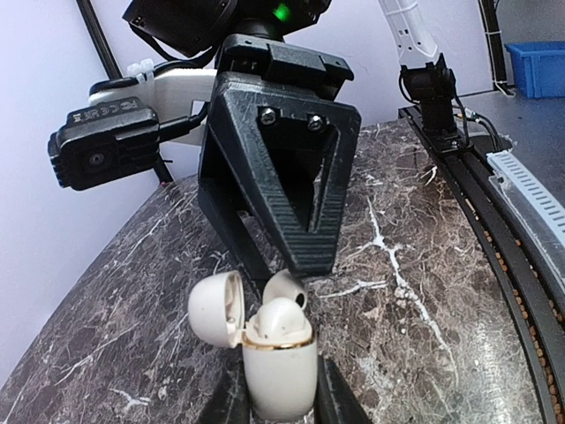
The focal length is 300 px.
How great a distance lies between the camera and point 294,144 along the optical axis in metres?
0.131

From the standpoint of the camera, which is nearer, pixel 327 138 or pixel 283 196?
pixel 283 196

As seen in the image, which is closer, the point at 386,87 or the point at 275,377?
the point at 275,377

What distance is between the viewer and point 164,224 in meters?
0.605

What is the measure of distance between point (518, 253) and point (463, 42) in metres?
0.607

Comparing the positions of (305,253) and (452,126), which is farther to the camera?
(452,126)

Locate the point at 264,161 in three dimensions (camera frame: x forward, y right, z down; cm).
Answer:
(11.0, -0.4, -1.9)

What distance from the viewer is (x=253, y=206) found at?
0.356 feet

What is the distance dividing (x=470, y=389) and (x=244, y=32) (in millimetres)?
292

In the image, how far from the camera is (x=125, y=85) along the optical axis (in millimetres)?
128

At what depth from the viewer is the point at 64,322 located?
1.391 ft

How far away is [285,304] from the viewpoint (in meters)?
0.086

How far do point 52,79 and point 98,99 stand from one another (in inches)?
27.77

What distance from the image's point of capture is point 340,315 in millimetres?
273

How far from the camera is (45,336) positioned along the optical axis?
0.403 metres

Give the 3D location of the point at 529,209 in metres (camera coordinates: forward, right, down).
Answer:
(0.267, 0.296, -0.004)

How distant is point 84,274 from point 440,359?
2.143 feet
